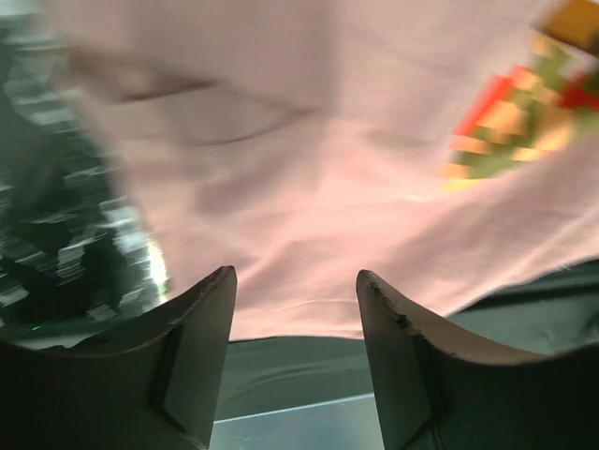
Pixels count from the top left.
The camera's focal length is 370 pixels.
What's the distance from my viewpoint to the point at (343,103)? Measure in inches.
Estimated at 6.6 in.

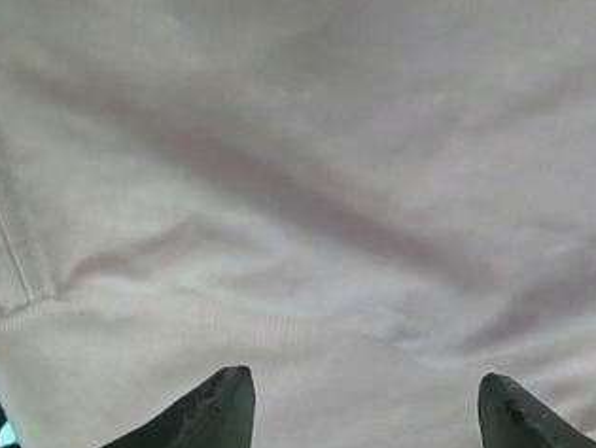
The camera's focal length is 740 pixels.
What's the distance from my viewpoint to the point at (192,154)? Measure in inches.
Estimated at 7.3 in.

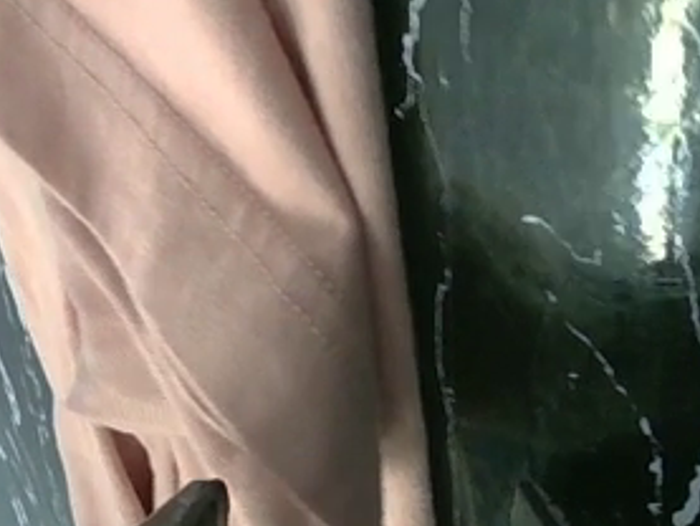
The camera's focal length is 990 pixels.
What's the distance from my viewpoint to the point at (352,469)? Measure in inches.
Estimated at 5.8 in.

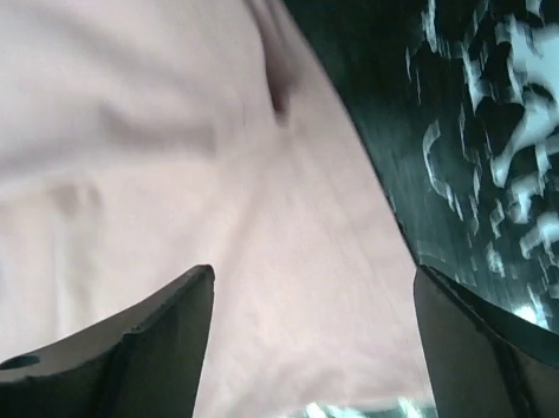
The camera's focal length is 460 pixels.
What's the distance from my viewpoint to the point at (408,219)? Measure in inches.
Estimated at 7.7 in.

